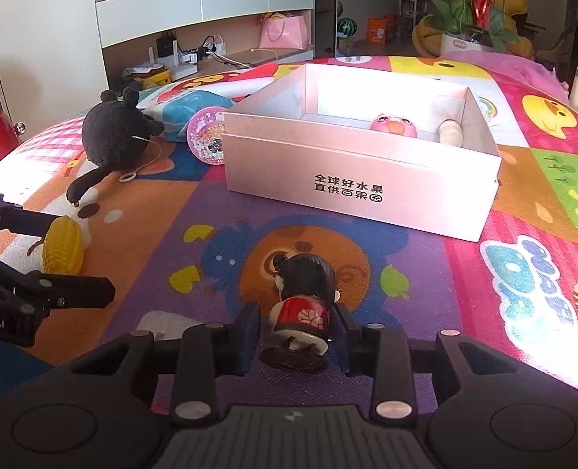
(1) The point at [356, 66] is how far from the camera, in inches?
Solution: 21.6 inches, roughly.
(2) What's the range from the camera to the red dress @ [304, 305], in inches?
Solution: Around 5.0 inches.
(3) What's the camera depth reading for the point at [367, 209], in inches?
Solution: Somewhere near 9.3 inches.
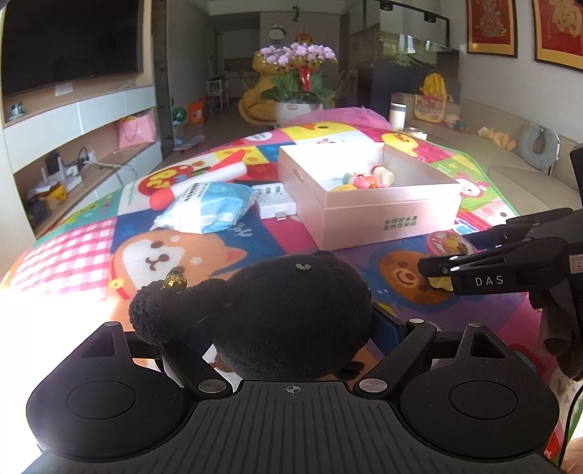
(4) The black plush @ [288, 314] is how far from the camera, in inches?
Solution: 4.1 inches, roughly.
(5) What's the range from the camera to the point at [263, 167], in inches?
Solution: Around 20.3 inches.
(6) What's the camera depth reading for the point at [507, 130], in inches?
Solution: Somewhere near 53.8 inches.
